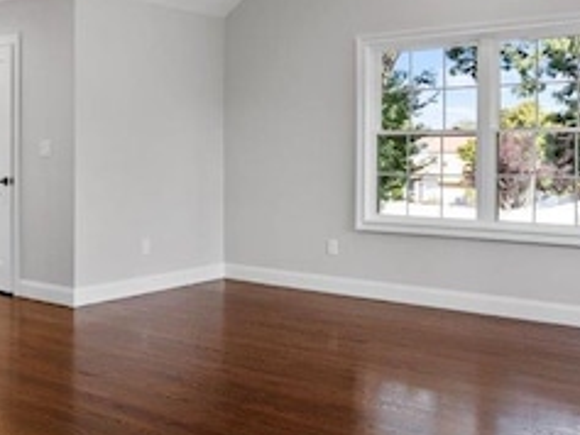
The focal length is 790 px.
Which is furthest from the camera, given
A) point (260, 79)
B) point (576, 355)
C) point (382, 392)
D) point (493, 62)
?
point (260, 79)

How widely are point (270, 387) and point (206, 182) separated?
3420mm

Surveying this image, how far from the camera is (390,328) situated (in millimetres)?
5536

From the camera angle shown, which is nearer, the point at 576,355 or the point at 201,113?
the point at 576,355

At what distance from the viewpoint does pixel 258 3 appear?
23.3 ft

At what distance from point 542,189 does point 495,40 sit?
1.15 m

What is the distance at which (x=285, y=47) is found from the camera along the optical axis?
22.9ft

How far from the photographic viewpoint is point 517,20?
580cm

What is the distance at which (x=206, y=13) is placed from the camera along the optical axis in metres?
7.11

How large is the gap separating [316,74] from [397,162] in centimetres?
103

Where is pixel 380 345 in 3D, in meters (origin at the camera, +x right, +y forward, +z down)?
(0.54, 5.06, 0.79)

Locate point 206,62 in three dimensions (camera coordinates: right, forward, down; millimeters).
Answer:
(-782, 7203, -1443)

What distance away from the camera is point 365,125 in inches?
259

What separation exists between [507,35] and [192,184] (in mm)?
2926

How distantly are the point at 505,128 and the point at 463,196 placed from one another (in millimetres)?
608

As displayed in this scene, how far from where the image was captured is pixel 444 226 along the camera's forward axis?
20.5 ft

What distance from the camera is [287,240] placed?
7.06m

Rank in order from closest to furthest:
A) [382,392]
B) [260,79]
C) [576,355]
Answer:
[382,392] → [576,355] → [260,79]

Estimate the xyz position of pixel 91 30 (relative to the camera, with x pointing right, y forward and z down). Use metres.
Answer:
(-1.58, 6.05, -1.48)

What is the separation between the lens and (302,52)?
270 inches

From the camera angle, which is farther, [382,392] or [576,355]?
[576,355]

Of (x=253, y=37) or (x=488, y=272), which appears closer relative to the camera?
(x=488, y=272)

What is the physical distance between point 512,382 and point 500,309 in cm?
171
